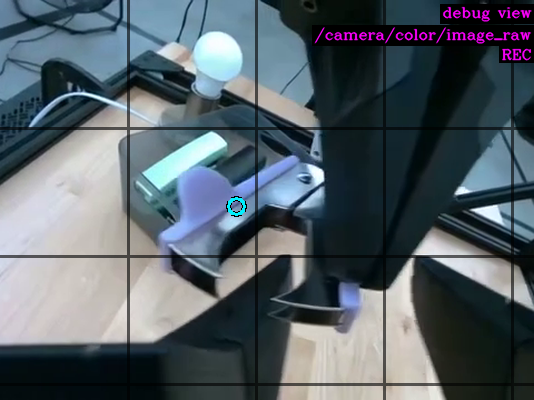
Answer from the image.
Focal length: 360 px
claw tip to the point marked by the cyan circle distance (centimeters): 4.1
